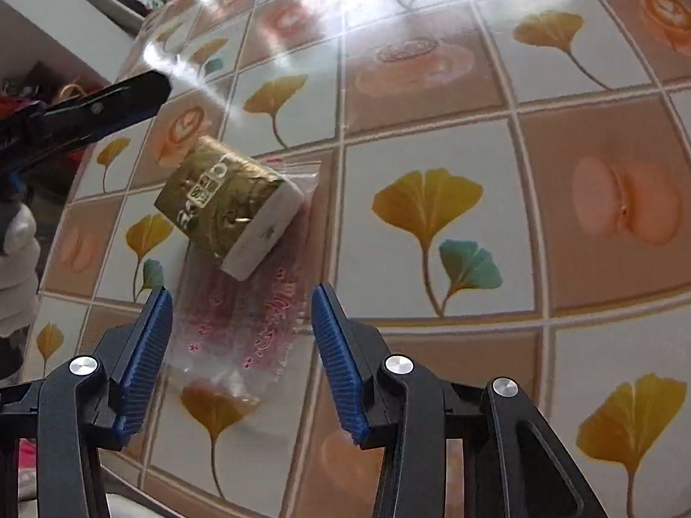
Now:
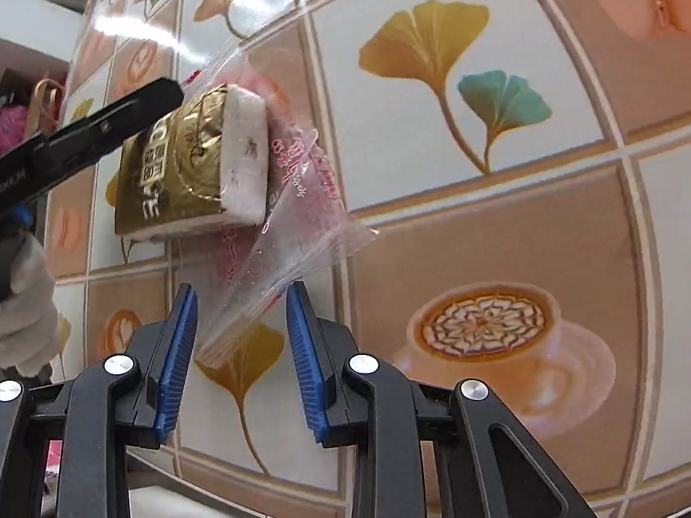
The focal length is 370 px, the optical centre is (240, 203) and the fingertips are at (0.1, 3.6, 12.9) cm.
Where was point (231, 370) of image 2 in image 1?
[211, 411]
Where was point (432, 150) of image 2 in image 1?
[406, 289]
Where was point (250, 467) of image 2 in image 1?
[209, 491]
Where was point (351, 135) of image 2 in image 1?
[350, 260]
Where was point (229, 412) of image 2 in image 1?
[202, 444]
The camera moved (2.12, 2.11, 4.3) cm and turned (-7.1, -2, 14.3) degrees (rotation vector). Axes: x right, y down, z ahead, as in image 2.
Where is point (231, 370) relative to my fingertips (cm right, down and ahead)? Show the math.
Match in image 1: (211, 411)
Lens distortion: too large to triangulate
Depth by eye ≈ 16.6 cm
Right of the camera ≈ -0.4 cm
Down from the camera ≈ 8.1 cm
From the fingertips = (right, down, depth) - fingertips = (-0.4, 8.1, 16.6) - (0.1, 3.6, 12.9) = (-0.5, 4.5, 3.7) cm
Would closing now pinch that exact spot? no
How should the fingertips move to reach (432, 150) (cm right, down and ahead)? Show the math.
Match in image 1: (406, 289)
Lens distortion: too large to triangulate
Depth by eye ≈ 12.0 cm
Right of the camera ≈ 6.9 cm
Down from the camera ≈ -1.9 cm
From the fingertips = (right, down, depth) - fingertips = (6.9, -1.9, 12.0) - (0.1, 3.6, 12.9) = (6.8, -5.5, -0.9) cm
Would closing now pinch that exact spot? no
